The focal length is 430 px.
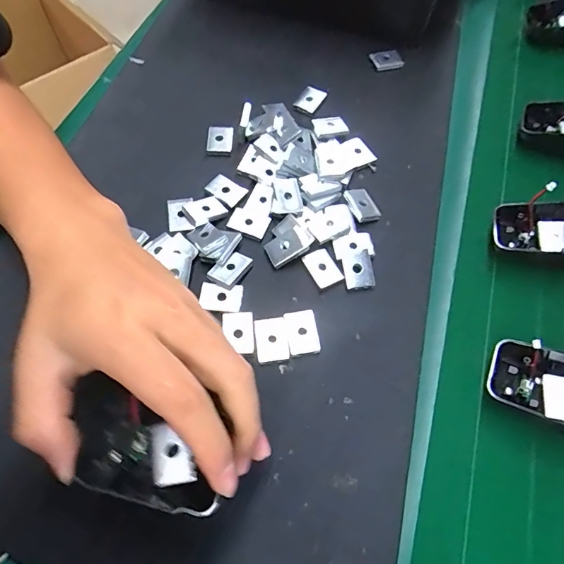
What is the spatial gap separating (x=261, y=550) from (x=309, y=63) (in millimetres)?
422

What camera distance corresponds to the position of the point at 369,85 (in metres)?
0.435

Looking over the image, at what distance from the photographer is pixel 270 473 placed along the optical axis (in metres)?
0.239

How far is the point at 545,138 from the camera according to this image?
376 millimetres

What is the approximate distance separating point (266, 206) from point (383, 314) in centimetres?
11.7

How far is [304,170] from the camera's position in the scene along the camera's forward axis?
330mm

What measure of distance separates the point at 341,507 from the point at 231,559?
6.3 cm

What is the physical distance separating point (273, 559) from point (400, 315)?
16.3 centimetres

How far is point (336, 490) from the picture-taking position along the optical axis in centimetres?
23.5

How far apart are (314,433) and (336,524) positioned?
0.048 metres

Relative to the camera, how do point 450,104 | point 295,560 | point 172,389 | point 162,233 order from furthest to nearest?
1. point 450,104
2. point 162,233
3. point 295,560
4. point 172,389

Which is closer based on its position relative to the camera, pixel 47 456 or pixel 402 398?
pixel 47 456

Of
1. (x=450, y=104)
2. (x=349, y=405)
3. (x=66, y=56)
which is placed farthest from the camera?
(x=66, y=56)

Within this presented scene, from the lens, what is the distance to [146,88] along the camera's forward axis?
0.404 meters

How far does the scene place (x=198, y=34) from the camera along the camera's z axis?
0.432 meters

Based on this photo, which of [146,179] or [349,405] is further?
[146,179]

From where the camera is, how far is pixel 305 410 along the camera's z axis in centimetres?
25.6

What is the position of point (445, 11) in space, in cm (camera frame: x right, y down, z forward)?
(18.3, -30.3, 47.6)

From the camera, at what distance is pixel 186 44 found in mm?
429

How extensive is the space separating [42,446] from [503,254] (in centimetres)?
31.7

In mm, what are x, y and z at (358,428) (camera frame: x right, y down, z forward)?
(46, 87, 252)

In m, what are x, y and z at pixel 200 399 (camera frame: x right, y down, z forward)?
(-0.034, 0.049, 0.177)
